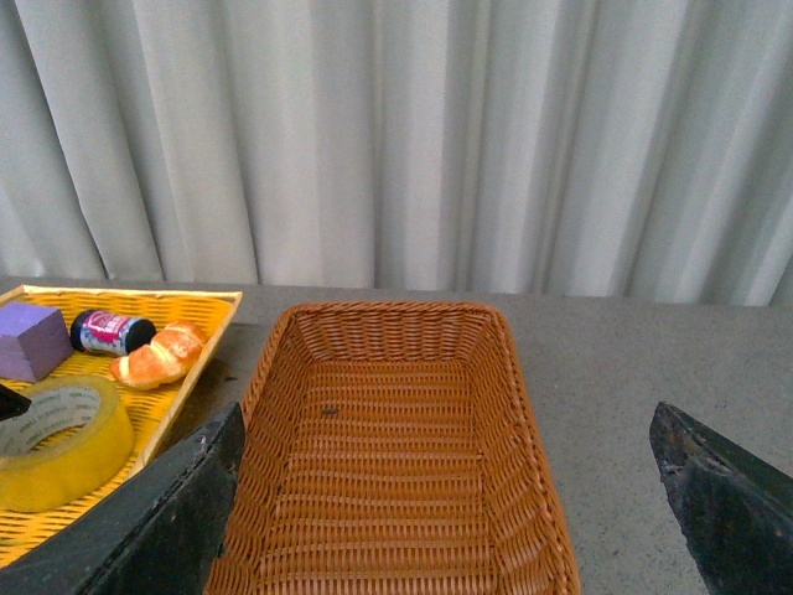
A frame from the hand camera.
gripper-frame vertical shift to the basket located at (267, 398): Down by 22.2cm
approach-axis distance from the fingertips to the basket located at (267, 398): 26.0cm
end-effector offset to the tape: Left by 27.0cm, down by 22.1cm and forward by 19.5cm
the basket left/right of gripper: Left
